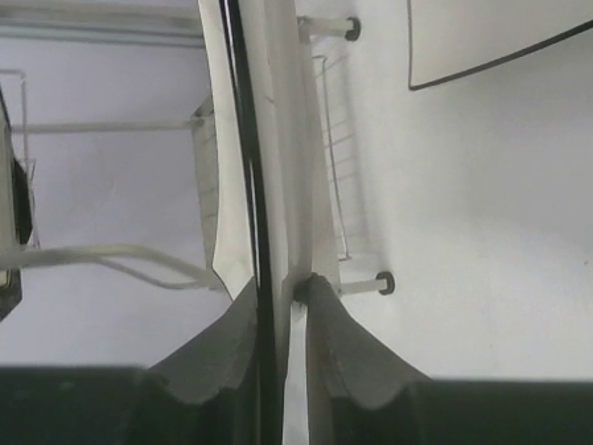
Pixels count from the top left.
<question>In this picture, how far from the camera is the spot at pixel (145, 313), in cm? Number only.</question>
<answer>92.1</answer>
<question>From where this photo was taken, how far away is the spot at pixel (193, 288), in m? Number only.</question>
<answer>0.961</answer>
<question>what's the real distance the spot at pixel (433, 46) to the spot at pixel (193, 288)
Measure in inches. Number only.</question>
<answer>26.7</answer>
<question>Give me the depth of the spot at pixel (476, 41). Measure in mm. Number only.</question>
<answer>365</answer>
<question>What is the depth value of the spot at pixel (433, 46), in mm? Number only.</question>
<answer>418</answer>
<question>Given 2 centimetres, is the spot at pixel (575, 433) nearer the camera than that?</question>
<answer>No.</answer>
